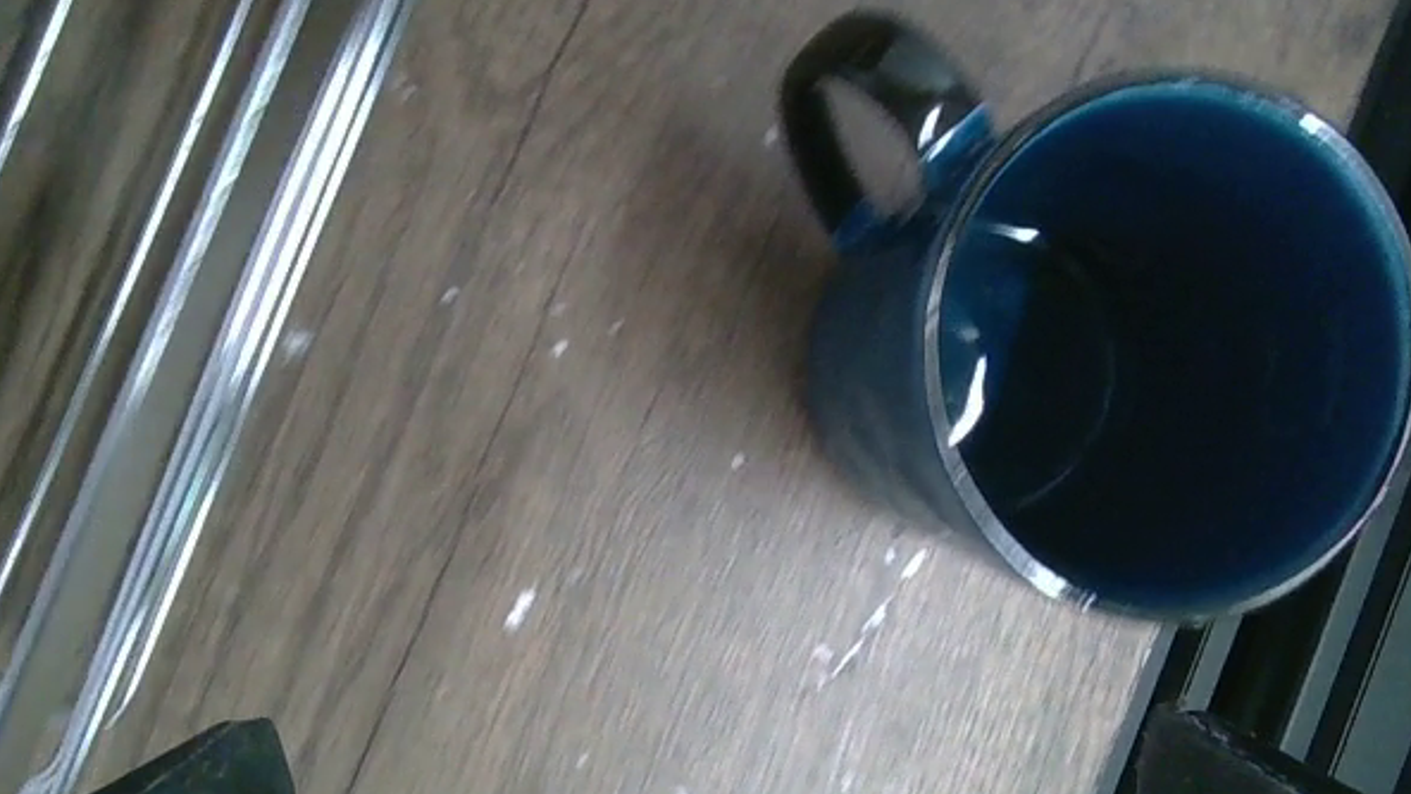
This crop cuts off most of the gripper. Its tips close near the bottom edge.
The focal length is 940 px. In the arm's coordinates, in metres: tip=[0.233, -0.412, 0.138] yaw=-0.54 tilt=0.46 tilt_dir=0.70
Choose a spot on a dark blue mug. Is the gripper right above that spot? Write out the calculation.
Dark blue mug: at (1123, 358)
Where the gripper would land: (629, 581)
Offset right in the image: about 0.119 m
Offset up in the image: about 0.052 m
Image right, in the arm's axes = (cos(yaw), sin(yaw)) = (cos(-0.54), sin(-0.54)) = (0.858, -0.514)
Image up, in the arm's axes = (-sin(yaw), cos(yaw)) = (0.514, 0.858)
Move = offset right * image right + offset up * image up = 0.119 * (0.858, -0.514) + 0.052 * (0.514, 0.858) = (0.129, -0.017) m
Goal = tip + move = (0.233, -0.412) + (0.129, -0.017) = (0.362, -0.429) m
Length of the move = sqrt(0.129^2 + (-0.017)^2) = 0.130 m
Lined up (within 0.02 m)? 0.130 >= 0.02, so no
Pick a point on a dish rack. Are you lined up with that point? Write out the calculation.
Dish rack: at (160, 244)
Where the gripper would land: (629, 581)
Offset right in the image: about -0.101 m
Offset up in the image: about 0.078 m
Image right, in the arm's axes = (cos(yaw), sin(yaw)) = (cos(-0.54), sin(-0.54)) = (0.858, -0.514)
Image up, in the arm's axes = (-sin(yaw), cos(yaw)) = (0.514, 0.858)
Move = offset right * image right + offset up * image up = -0.101 * (0.858, -0.514) + 0.078 * (0.514, 0.858) = (-0.047, 0.119) m
Goal = tip + move = (0.233, -0.412) + (-0.047, 0.119) = (0.186, -0.293) m
Length of the move = sqrt((-0.047)^2 + 0.119^2) = 0.128 m
Lined up (within 0.02 m)? 0.128 >= 0.02, so no
